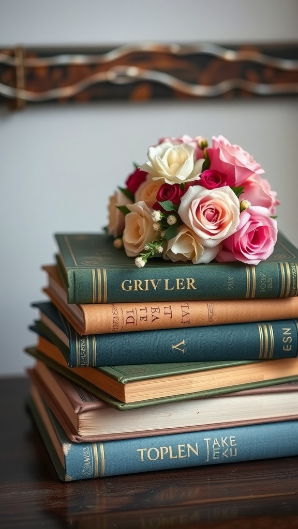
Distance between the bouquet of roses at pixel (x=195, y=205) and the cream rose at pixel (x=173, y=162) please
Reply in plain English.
A straight line from the bouquet of roses at pixel (x=195, y=205) to the cream rose at pixel (x=173, y=162) would be 2.7 inches long.
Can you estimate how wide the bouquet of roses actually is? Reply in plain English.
The breadth of the bouquet of roses is about 6.7 inches.
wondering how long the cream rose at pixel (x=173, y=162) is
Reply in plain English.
Measured end to end, the cream rose at pixel (x=173, y=162) is approximately 2.2 inches.
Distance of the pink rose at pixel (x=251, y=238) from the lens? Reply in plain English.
The distance between the lens and the pink rose at pixel (x=251, y=238) is 36.8 inches.
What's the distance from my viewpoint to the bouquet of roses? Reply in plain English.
The range from the camera to the bouquet of roses is 36.4 inches.
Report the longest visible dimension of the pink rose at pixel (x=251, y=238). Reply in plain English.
The physical length of the pink rose at pixel (x=251, y=238) comes to roughly 2.5 inches.
